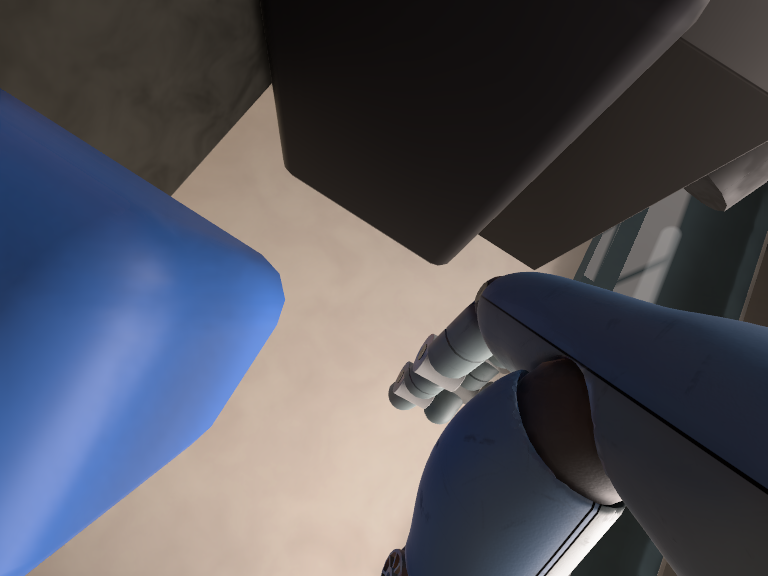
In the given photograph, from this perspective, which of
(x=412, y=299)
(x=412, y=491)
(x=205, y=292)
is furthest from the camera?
(x=412, y=299)

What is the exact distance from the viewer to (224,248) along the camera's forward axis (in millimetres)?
167

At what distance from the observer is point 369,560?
1.63 m

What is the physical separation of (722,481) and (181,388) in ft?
0.49

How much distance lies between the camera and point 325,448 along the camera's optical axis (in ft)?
5.60

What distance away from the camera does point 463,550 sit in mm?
110

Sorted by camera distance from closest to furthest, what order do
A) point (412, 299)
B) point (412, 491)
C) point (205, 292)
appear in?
point (205, 292), point (412, 491), point (412, 299)

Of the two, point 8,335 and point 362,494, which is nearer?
point 8,335

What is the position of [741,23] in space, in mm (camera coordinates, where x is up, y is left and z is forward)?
(215, -291, 334)

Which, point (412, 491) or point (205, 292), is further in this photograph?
point (412, 491)

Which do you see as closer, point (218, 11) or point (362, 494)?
point (218, 11)

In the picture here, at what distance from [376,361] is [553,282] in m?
1.71

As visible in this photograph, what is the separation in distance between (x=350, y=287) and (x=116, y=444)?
1.77 meters

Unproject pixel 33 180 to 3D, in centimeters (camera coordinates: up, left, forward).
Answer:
(2.7, 8.9, 10.4)

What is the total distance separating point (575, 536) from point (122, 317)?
0.411 ft

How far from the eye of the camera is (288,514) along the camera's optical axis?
162.6 centimetres

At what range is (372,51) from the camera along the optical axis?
395 millimetres

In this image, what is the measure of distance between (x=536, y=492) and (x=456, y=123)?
384 millimetres

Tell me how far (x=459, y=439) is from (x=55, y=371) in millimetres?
104

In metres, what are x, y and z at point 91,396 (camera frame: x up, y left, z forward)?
(-0.027, 0.074, 0.104)

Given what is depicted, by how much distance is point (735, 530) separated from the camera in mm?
63

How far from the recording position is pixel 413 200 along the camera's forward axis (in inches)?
23.16

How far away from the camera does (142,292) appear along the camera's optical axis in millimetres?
105
